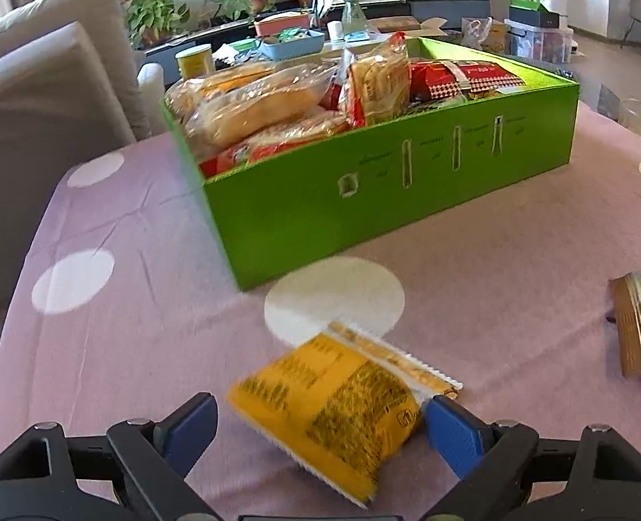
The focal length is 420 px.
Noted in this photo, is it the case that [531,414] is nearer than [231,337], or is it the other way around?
[531,414]

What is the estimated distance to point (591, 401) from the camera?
14.9 cm

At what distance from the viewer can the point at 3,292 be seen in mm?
704

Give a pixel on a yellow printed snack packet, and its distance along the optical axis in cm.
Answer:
[331,405], 14.1 cm

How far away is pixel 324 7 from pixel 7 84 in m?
1.126

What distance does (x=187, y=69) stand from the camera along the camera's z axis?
0.897 meters

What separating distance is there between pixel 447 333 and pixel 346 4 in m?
1.331

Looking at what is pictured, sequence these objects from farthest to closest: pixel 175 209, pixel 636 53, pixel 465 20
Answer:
pixel 636 53, pixel 465 20, pixel 175 209

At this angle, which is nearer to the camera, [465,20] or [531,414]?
[531,414]

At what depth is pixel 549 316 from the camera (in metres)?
0.188

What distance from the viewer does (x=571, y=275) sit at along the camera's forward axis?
20.7cm

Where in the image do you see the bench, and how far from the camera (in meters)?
[150,320], 0.225 meters

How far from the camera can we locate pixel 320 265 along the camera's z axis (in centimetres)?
24.0

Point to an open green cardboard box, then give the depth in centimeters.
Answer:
[376,179], 22.9 centimeters

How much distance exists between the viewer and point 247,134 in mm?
274

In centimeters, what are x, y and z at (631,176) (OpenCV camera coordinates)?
(25.6, -7.7, 27.7)

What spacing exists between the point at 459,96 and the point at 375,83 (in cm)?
7.9

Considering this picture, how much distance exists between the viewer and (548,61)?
233.7cm

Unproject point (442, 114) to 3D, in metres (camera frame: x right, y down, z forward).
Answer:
(0.068, -0.084, 0.223)

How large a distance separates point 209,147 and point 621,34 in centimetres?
489.9
